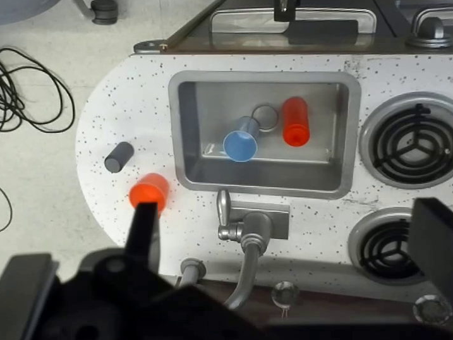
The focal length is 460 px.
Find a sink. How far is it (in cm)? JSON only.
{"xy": [271, 175], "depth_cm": 66.6}
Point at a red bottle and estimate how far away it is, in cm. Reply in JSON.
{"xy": [295, 119], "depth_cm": 59.0}
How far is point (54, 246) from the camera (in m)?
1.579
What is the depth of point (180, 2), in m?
1.111
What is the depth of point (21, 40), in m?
1.254
